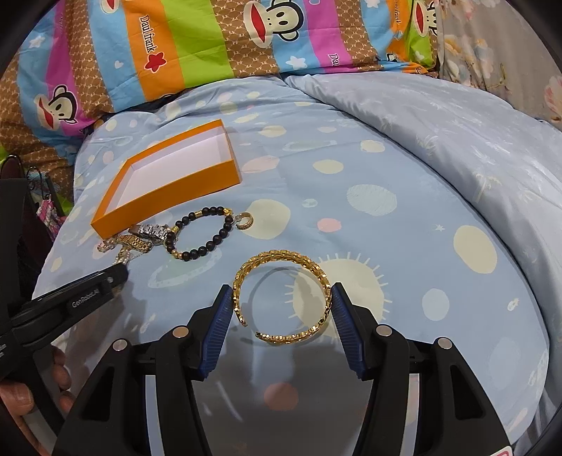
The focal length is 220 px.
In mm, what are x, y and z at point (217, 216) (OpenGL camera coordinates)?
(-64, 20, -210)

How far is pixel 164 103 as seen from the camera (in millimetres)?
543

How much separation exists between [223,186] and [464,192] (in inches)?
10.66

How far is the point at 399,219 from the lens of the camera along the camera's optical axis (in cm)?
17.5

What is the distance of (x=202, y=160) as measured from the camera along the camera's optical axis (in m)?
0.307

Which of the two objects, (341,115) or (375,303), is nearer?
(375,303)

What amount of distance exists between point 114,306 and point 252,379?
150mm

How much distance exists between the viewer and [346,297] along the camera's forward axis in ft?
0.331

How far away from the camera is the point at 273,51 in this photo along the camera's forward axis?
505mm

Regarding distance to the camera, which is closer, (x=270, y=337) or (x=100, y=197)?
(x=270, y=337)

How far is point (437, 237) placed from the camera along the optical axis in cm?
15.5

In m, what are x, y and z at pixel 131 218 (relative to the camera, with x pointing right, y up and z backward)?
(-0.186, 0.022, -0.222)

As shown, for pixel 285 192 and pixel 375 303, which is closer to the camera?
pixel 375 303

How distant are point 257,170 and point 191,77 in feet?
1.654

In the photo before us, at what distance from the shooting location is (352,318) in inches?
3.33

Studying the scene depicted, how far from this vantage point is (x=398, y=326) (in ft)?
0.384

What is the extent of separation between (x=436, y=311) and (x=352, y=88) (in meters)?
0.475

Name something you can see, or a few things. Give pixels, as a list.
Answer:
- small gold ring [244,221]
